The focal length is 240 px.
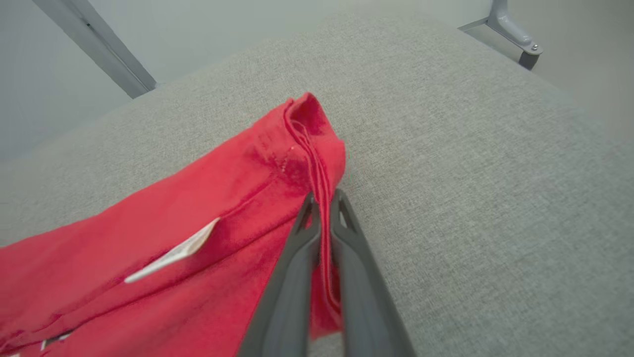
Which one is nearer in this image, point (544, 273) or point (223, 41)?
point (544, 273)

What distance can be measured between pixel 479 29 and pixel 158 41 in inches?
37.32

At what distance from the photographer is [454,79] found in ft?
0.68

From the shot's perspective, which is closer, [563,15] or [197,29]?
[197,29]

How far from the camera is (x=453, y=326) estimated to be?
116 mm

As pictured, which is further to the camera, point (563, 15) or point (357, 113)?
point (563, 15)

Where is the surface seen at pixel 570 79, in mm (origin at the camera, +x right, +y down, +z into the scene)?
(681, -265, 615)

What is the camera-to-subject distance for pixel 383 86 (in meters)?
0.21

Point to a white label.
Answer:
(173, 253)

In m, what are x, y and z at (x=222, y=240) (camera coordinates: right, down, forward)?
(-0.055, 0.037, 0.143)

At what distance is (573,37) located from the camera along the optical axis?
69.1 centimetres

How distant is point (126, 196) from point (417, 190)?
226 millimetres

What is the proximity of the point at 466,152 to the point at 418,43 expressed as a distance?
0.479 feet

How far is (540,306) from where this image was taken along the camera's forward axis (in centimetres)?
11.4

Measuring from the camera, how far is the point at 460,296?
0.400ft

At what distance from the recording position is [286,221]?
0.14 metres

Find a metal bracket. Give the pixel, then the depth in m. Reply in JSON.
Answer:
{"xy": [515, 34], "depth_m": 0.674}

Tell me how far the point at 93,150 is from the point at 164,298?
0.21 m

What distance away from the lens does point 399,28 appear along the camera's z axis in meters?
0.27
